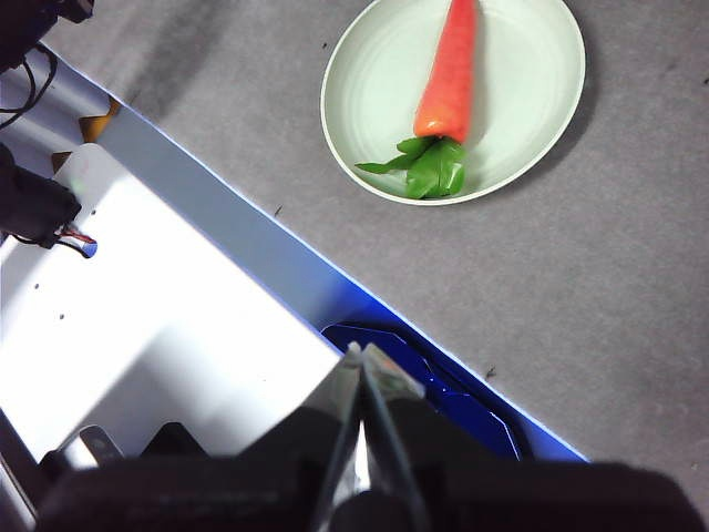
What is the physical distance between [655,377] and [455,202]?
170 mm

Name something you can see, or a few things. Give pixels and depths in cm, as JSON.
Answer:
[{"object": "carrot", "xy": [449, 73], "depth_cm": 36.9}, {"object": "plate", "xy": [533, 99], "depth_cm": 37.5}]

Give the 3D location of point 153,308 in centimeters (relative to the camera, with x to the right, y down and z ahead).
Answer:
(-18.7, 3.9, 44.7)

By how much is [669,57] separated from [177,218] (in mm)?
416

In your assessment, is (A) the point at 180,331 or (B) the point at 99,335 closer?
(A) the point at 180,331

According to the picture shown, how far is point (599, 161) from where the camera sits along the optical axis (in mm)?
354

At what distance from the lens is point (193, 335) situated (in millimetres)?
427

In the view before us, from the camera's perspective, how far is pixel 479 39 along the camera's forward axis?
0.40 metres

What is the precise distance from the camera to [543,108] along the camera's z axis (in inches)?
14.50

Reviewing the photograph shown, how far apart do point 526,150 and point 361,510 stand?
335mm

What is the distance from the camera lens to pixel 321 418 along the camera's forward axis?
3.61 inches

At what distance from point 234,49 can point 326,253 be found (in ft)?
0.78

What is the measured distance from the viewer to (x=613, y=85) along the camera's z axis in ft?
1.19

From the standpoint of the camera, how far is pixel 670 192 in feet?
1.09

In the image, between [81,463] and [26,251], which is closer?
[81,463]

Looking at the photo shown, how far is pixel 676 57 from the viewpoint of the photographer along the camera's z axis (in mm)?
353

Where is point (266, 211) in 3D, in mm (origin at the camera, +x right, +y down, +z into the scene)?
(-84, -46, 434)

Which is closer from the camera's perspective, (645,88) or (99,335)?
(645,88)
